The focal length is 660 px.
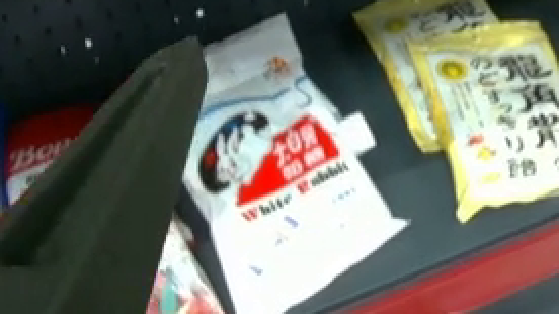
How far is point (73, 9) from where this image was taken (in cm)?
57.8

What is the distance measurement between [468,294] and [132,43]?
1.181ft

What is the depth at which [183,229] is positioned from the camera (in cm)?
52.0

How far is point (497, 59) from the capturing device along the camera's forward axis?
56.2 centimetres

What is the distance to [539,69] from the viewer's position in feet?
1.810

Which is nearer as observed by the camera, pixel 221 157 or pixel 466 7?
pixel 221 157

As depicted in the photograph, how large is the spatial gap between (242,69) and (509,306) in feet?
1.704

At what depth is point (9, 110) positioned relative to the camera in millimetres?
636

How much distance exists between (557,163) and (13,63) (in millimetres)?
457

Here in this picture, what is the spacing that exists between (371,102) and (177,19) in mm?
188

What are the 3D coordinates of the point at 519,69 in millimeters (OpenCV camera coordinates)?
(210, -75, 554)

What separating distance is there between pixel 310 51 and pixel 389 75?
0.086 m

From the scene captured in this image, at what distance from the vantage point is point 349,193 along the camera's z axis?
1.637ft

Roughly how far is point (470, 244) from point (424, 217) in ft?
0.135

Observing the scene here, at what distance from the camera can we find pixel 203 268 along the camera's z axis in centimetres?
50.4

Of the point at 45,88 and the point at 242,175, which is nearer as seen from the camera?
the point at 242,175

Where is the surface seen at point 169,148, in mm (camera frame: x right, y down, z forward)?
(-17, -1, 115)

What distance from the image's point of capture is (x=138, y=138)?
0.344 ft

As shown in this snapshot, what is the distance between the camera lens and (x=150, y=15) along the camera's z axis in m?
0.599

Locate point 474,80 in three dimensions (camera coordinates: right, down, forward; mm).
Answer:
(167, -65, 549)
